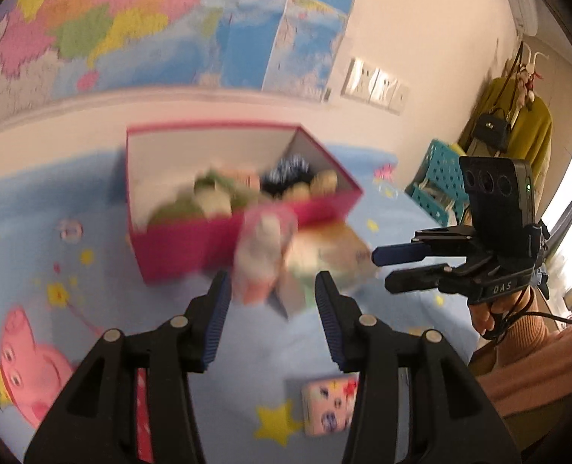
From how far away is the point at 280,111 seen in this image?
378 millimetres

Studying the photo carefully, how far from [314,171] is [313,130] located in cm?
13.4

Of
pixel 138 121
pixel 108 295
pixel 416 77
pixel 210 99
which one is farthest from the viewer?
pixel 416 77

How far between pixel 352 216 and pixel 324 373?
0.930 ft

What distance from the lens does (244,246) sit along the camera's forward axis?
19.4 centimetres

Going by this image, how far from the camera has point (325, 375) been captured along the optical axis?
0.674 feet

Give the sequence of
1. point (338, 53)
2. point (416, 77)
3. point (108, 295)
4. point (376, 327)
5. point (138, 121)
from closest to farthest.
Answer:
point (376, 327)
point (108, 295)
point (138, 121)
point (338, 53)
point (416, 77)

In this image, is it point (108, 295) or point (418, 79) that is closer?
point (108, 295)

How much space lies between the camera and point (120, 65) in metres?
0.185

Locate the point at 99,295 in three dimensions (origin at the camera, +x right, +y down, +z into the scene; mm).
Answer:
(-195, 71, 181)

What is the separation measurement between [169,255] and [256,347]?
0.404 ft

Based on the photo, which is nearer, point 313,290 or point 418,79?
point 313,290

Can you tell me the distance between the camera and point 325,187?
0.859ft

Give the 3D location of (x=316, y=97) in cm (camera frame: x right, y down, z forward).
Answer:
(6.1, -25.5, 38.8)

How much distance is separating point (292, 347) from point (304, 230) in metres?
0.133

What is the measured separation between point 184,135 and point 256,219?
0.200 metres

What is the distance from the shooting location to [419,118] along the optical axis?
59.1cm

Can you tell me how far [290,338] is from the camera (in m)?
0.227

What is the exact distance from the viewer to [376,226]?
414 millimetres

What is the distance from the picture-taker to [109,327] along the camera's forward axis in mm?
165

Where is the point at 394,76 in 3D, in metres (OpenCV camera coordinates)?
(0.269, -0.367, 0.421)

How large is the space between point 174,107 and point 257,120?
14.7 centimetres

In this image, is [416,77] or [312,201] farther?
[416,77]
